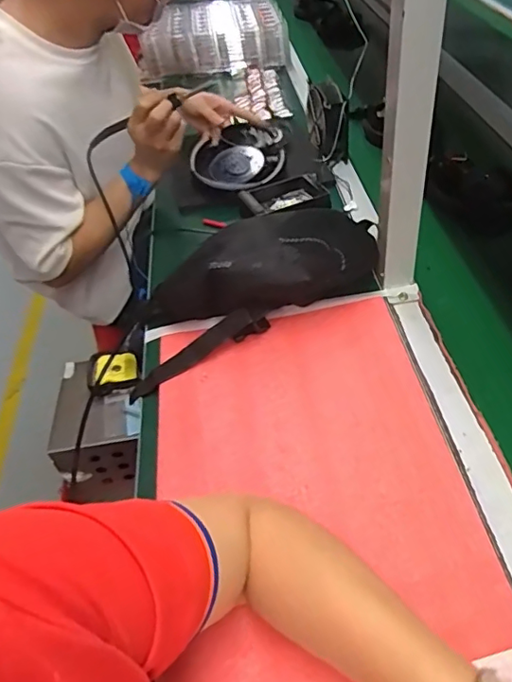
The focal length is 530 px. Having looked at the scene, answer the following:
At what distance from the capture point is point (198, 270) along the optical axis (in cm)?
62.3

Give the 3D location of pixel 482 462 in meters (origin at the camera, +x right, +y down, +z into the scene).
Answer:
(0.217, 0.116, 0.488)

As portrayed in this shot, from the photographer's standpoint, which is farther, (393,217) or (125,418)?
(125,418)

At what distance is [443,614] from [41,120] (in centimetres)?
75.8

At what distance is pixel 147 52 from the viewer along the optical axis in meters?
1.317

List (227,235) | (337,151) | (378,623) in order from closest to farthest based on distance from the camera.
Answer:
(378,623)
(227,235)
(337,151)

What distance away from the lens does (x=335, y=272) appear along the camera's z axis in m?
0.656

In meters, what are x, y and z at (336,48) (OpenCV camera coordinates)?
(0.237, -0.858, 1.496)

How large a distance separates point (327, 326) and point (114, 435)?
0.346 metres

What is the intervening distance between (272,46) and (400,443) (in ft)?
3.685

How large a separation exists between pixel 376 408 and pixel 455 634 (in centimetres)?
21.2

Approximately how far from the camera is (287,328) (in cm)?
63.3

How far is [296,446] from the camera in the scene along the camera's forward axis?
521 millimetres

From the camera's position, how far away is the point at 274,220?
63.2 cm

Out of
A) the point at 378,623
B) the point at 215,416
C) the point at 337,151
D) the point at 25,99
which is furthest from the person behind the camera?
the point at 337,151

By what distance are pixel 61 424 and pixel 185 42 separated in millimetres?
968

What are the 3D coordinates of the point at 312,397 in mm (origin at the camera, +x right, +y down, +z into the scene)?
(62, 58, 558)

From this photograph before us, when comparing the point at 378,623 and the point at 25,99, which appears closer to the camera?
the point at 378,623

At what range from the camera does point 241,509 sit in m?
0.398

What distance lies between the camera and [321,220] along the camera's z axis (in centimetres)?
68.7

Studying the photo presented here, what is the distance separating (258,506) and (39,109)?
0.630 metres

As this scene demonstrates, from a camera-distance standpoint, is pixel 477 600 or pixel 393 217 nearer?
pixel 477 600

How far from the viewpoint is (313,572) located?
1.160 feet
